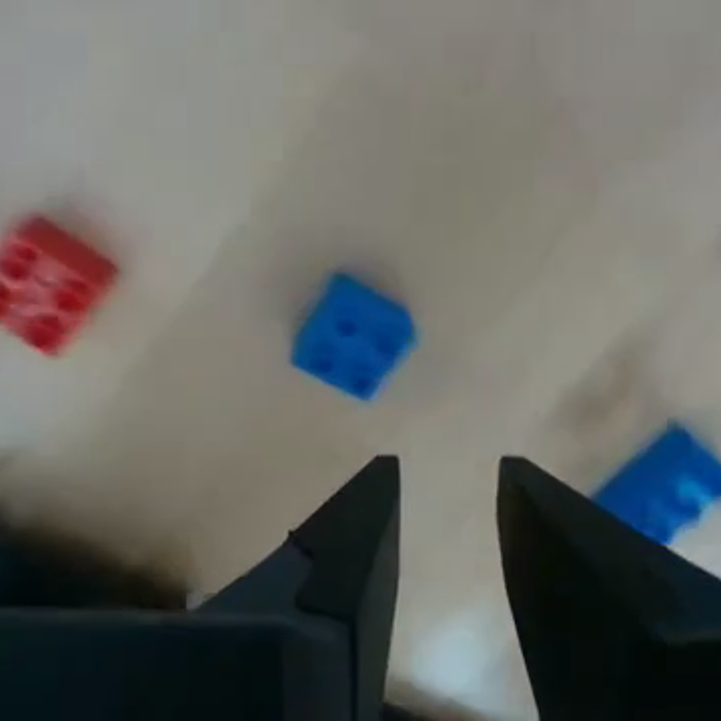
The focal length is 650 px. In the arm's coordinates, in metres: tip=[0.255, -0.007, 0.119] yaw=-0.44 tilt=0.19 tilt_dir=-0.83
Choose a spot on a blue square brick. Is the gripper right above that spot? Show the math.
Blue square brick: at (351, 335)
Going straight down, the gripper lands at: (351, 275)
Gap right in the image: about -0.002 m
Gap up in the image: about -0.017 m
Image right, in the arm's axes = (cos(yaw), sin(yaw)) = (cos(-0.44), sin(-0.44)) = (0.905, -0.426)
Image up, in the arm's axes = (-sin(yaw), cos(yaw)) = (0.426, 0.905)
Move = gap right * image right + gap up * image up = -0.002 * (0.905, -0.426) + (-0.017) * (0.426, 0.905) = (-0.009, -0.015) m
Target = tip + move = (0.255, -0.007) + (-0.009, -0.015) = (0.246, -0.022) m
Distance to move = sqrt((-0.009)^2 + (-0.015)^2) = 0.017 m
Lined up (within 0.02 m)? 0.017 < 0.02, so yes
